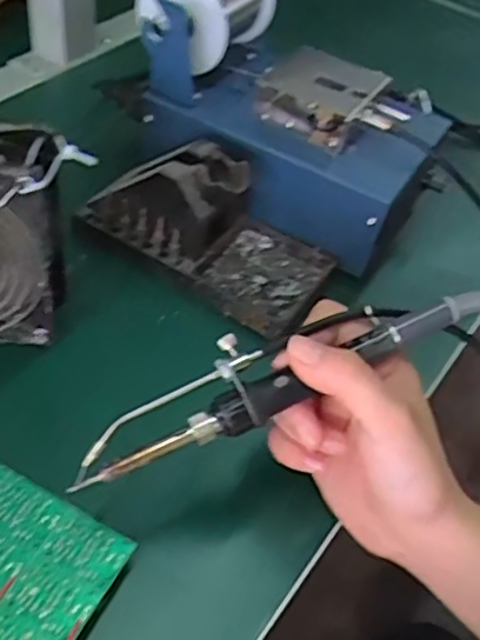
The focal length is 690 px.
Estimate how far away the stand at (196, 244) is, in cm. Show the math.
Edges: (100, 190), (302, 321)
Actual size: about 14.9 cm
Size in pixels = sqrt((302 - 100)^2 + (321 - 190)^2) = 241 px
Distance from the camera = focal length * actual size / size in pixels = 690 * 14.9 / 241 = 42.7 cm
